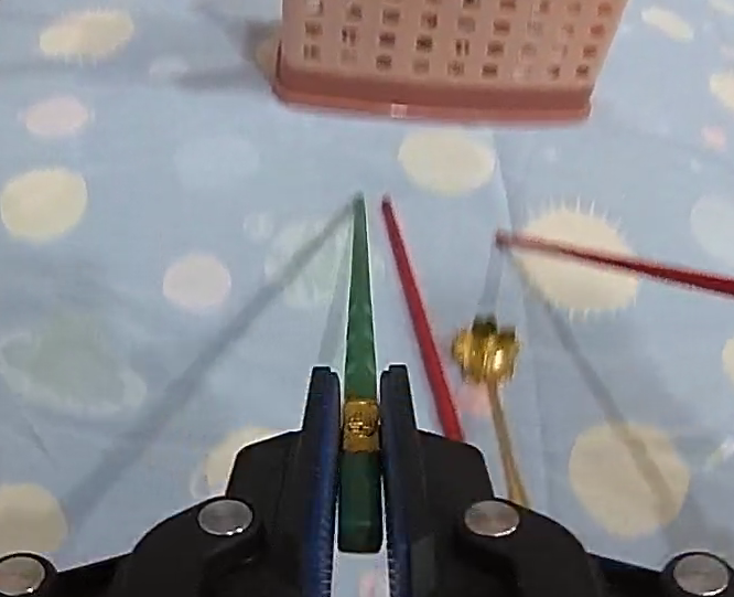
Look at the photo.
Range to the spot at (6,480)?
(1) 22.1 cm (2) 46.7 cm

(1)

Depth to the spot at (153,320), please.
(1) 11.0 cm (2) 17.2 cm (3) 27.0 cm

(3)

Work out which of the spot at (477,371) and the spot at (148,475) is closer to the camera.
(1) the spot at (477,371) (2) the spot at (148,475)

(2)

